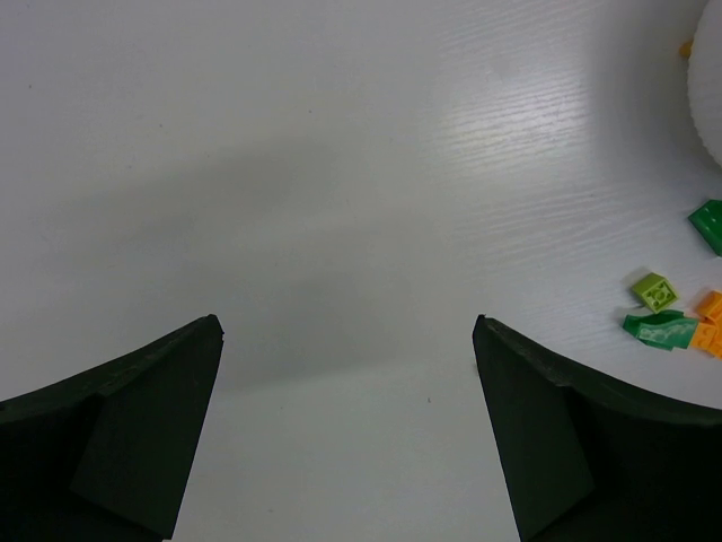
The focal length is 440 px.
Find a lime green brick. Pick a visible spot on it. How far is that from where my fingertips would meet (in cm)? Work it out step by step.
Where the fingertips would meet: pixel (345, 326), depth ≈ 14.9 cm
Lime green brick: pixel (656, 290), depth ≈ 25.5 cm
Ahead = object depth - fingertip depth = 25.5 - 14.9 = 10.6 cm
Right of the fingertips ≈ 17.6 cm
Down from the fingertips ≈ -0.7 cm
Straight-line distance = √(ahead² + right² + down²) = √(10.6² + 17.6² + (-0.7)²) = 20.6 cm
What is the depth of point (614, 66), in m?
0.235
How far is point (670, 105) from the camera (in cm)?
23.9
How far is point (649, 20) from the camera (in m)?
0.229
